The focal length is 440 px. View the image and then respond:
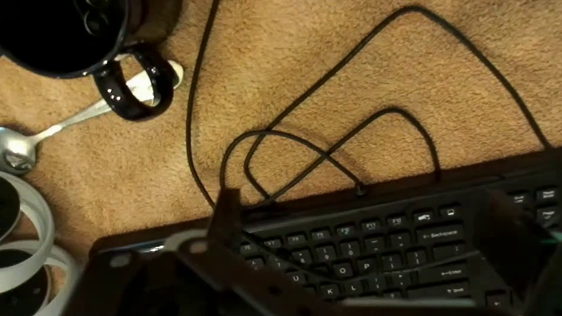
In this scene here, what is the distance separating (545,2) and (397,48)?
9.3cm

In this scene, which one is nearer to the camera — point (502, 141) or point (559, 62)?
point (559, 62)

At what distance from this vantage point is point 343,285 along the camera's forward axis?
34.4 centimetres

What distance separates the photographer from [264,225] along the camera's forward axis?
32.7 cm

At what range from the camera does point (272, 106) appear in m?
0.311

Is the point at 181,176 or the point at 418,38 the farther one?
the point at 181,176

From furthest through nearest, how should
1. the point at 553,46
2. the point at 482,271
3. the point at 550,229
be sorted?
the point at 482,271
the point at 550,229
the point at 553,46

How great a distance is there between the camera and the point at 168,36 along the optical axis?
0.980 ft

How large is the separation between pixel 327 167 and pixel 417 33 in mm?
112

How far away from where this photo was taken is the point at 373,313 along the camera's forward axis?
0.093 meters

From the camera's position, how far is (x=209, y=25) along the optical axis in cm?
29.0

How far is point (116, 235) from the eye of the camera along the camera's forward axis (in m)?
0.359

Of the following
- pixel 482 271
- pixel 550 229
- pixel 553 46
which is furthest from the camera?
pixel 482 271

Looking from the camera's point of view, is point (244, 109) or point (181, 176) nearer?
point (244, 109)

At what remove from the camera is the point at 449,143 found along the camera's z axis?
1.029 ft

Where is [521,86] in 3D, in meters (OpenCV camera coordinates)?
(0.161, -0.048, 0.296)

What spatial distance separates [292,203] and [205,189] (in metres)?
0.068

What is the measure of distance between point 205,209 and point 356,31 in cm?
17.7

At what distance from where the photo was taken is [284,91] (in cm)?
30.6

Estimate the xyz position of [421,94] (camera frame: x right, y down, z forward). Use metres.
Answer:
(0.096, -0.043, 0.302)

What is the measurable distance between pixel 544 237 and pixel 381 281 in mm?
223

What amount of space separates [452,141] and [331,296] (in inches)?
5.92

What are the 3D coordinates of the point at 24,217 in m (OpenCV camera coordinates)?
(-0.214, 0.050, 0.361)
